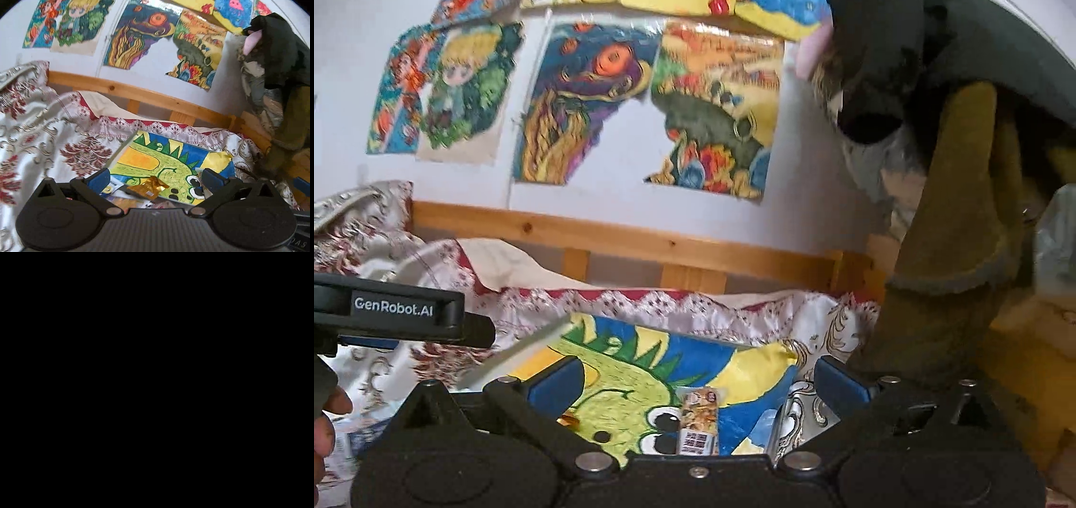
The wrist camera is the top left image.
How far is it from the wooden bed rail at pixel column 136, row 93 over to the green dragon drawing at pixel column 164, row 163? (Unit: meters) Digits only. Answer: 0.306
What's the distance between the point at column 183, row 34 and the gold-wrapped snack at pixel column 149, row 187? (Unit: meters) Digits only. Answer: 0.637
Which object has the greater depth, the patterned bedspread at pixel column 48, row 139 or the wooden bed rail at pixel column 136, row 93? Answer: wooden bed rail
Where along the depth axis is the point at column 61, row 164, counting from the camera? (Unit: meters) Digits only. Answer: 0.315
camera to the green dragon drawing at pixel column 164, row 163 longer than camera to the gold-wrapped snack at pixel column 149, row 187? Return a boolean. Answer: True
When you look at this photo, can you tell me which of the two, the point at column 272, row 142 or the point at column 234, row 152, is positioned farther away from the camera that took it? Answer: point at column 234, row 152
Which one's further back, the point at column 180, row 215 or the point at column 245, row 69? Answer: point at column 245, row 69
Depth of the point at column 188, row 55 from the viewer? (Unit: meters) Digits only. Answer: 0.582
